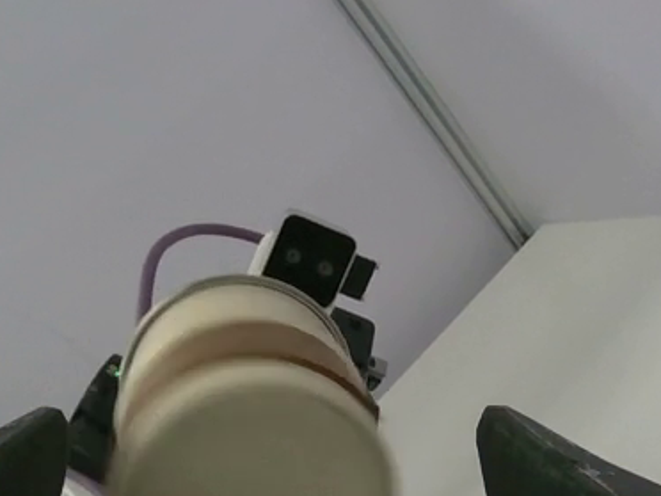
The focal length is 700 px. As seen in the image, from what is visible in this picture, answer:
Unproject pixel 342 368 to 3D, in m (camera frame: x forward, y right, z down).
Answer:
(0.161, 0.003, 0.028)

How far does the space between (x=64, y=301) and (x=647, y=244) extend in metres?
0.696

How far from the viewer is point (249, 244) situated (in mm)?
934

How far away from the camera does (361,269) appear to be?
0.371 meters

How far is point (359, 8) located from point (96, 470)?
77.7 cm

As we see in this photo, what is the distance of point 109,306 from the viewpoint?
2.824 ft

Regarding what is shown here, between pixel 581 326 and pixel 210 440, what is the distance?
71.0cm

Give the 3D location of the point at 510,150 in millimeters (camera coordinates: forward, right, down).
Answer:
(987, 245, -131)

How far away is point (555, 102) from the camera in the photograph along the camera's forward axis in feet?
2.831

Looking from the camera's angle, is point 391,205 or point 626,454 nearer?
point 626,454

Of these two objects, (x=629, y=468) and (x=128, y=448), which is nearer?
(x=128, y=448)

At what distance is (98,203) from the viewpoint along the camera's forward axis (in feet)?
2.817

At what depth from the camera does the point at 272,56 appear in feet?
3.123

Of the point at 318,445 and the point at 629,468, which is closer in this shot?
the point at 318,445

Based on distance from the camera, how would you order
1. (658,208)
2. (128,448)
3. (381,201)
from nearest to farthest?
(128,448)
(658,208)
(381,201)

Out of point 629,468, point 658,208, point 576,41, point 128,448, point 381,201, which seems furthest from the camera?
point 381,201

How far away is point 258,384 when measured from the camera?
0.133 meters

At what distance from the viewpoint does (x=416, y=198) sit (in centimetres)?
103.5

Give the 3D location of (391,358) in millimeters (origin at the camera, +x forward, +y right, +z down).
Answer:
(1012, 88, 162)

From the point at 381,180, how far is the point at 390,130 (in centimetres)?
7.2

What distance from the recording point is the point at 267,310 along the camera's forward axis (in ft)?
0.577

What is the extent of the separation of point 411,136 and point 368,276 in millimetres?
691

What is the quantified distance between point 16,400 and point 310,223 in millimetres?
617
